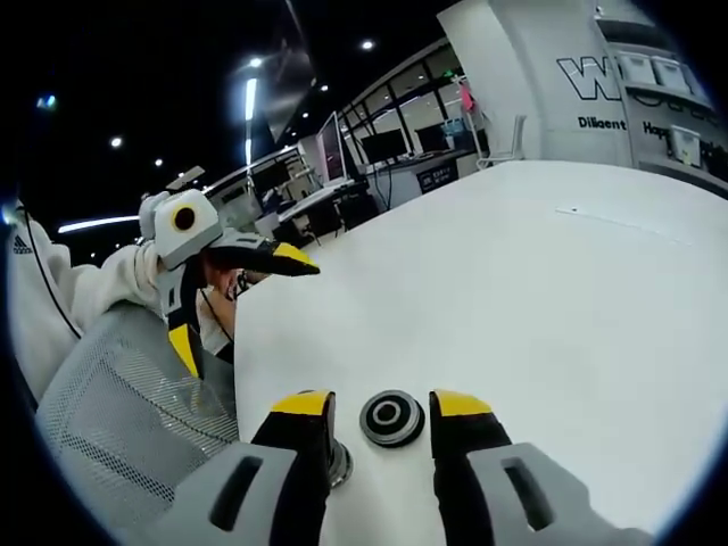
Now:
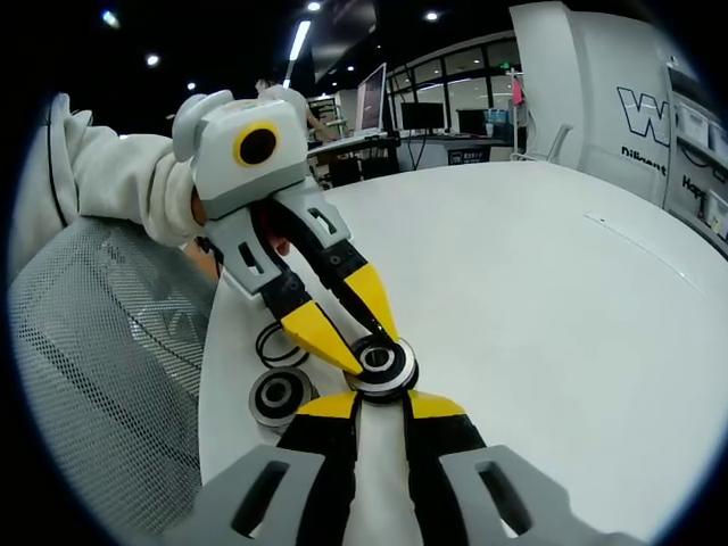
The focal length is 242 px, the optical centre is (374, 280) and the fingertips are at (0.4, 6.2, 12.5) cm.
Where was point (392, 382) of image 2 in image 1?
[402, 429]
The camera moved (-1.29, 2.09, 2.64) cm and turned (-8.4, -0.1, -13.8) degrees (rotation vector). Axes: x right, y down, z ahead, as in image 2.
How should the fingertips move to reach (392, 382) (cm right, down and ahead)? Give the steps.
In image 1: (402, 429)
Lens distortion: too large to triangulate
Depth ≈ 11.6 cm
Right of the camera ≈ 0.9 cm
Down from the camera ≈ 5.3 cm
Offset = (right, down, depth) − fingertips = (0.9, 5.3, 11.6) − (0.4, 6.2, 12.5) = (0.5, -0.9, -0.9) cm
If I closed now, would that point be between the fingertips? yes
